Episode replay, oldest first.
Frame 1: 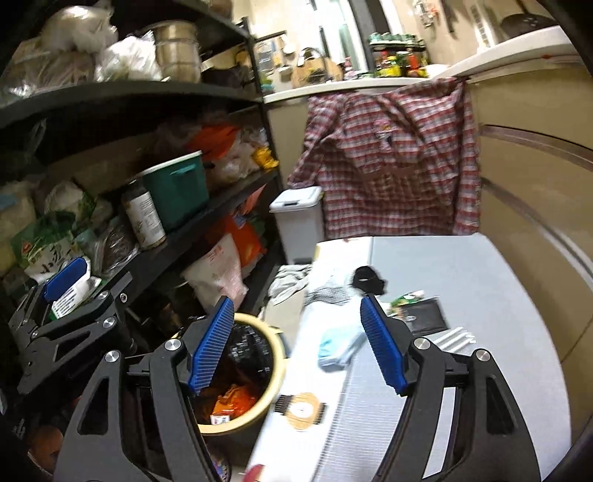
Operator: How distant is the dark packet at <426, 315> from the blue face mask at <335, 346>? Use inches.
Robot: 6.7
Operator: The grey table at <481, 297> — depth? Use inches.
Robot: 12.9
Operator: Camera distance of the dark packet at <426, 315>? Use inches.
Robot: 13.0
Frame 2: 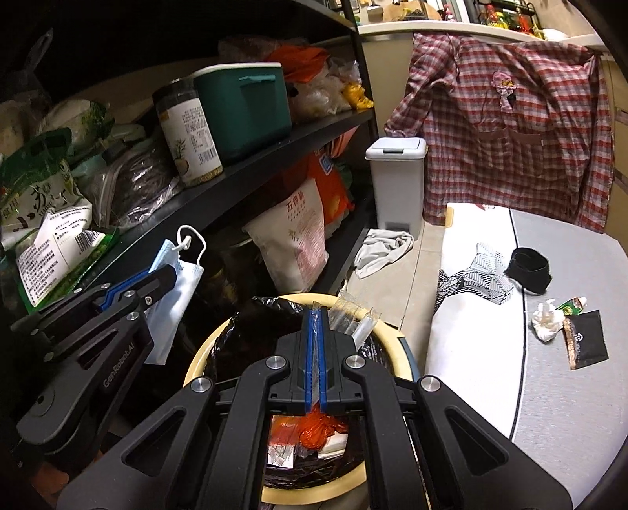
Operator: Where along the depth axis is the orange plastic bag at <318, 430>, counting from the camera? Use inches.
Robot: 13.2
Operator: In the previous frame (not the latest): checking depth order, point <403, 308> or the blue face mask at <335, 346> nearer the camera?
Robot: blue face mask at <335, 346>
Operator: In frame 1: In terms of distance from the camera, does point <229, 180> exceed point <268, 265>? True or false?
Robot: False
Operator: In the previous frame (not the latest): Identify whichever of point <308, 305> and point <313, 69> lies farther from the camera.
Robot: point <313, 69>
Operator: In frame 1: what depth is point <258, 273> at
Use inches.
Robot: 37.3
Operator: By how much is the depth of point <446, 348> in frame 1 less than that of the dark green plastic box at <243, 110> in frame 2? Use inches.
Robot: 1.9
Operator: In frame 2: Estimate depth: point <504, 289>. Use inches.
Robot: 9.2
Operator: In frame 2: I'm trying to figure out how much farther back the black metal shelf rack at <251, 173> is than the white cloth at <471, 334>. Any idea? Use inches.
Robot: 4.6
